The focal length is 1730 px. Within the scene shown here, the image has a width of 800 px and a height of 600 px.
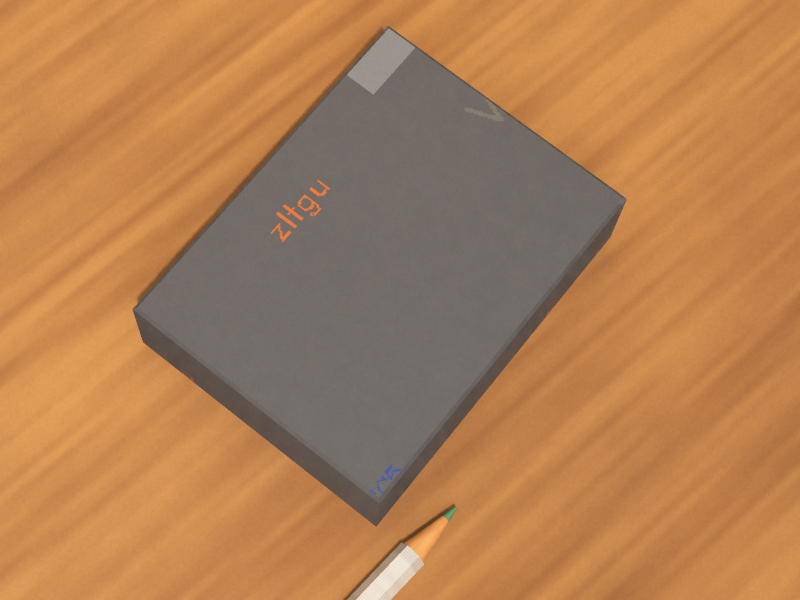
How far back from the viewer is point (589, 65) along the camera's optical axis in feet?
1.42

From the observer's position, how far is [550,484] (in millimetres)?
396

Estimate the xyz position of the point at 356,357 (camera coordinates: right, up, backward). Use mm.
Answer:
(-9, -13, -378)

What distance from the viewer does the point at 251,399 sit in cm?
37.4

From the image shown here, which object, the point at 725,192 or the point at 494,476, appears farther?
the point at 725,192

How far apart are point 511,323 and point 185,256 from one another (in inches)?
2.90

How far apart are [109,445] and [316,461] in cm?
5.1

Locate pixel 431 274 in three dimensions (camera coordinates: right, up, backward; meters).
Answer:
(0.007, 0.006, -0.385)

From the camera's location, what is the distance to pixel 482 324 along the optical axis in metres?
0.38

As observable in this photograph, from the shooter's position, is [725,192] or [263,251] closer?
[263,251]

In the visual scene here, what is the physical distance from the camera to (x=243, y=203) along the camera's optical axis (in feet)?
1.27

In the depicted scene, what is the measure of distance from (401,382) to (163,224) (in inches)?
3.02

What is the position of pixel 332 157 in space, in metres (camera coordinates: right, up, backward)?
(-0.015, 0.032, -0.393)

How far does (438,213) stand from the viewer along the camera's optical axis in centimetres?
39.0

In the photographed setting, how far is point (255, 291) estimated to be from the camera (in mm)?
382

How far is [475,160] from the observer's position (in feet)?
1.29

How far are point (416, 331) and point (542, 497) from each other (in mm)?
50

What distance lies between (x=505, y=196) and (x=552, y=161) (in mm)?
14

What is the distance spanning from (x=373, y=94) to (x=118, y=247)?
0.07 metres

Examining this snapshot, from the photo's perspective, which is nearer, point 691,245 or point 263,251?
point 263,251

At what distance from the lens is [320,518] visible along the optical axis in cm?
39.2
